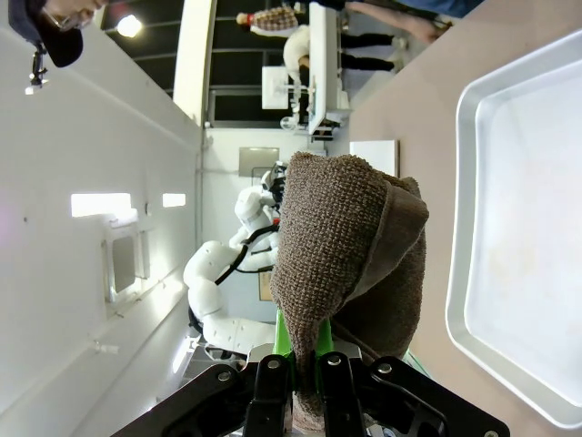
- Distance of the spot at pixel (47, 158) from the lens (metres)? Round it. Return JSON.
- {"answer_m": 1.7}
- I'm trying to figure out if the spot at pixel (95, 84) or the spot at pixel (417, 415) is closer to the camera. Which? Return JSON.
- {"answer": "spot at pixel (417, 415)"}
- depth check: the spot at pixel (81, 139) vs the spot at pixel (322, 203), which is farther
Return JSON.
- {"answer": "spot at pixel (81, 139)"}
- How much distance separates the camera from the spot at pixel (499, 17) (metres)? Round it. Return JSON.
- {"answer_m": 0.3}
- What's the distance between the spot at pixel (130, 305) and the spot at pixel (322, 203) (metres)? Round it. Return JSON.
- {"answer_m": 3.4}
